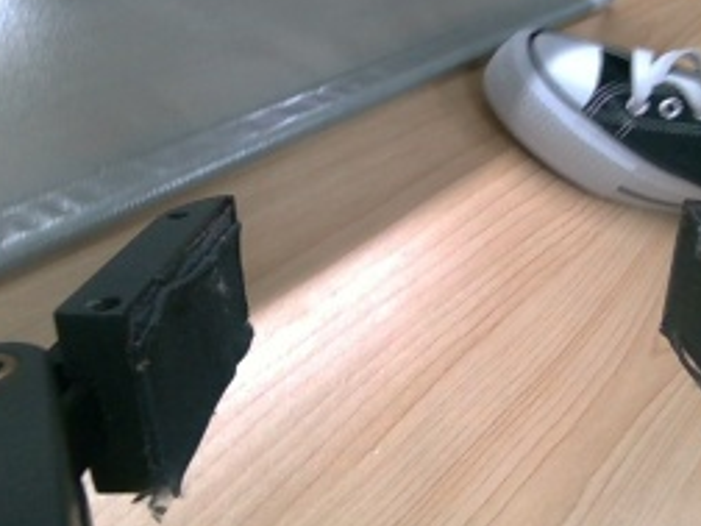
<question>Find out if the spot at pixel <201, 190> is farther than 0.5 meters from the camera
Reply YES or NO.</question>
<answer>NO</answer>
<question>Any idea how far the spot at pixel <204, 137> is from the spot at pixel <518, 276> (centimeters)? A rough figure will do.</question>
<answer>Roughly 15 centimeters</answer>
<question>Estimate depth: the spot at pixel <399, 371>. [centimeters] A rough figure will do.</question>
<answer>Roughly 23 centimeters</answer>
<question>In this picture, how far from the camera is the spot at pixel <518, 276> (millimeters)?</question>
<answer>Roughly 268 millimeters</answer>
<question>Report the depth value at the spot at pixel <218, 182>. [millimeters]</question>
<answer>Roughly 260 millimeters</answer>
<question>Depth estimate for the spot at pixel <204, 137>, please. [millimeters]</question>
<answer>Roughly 268 millimeters</answer>
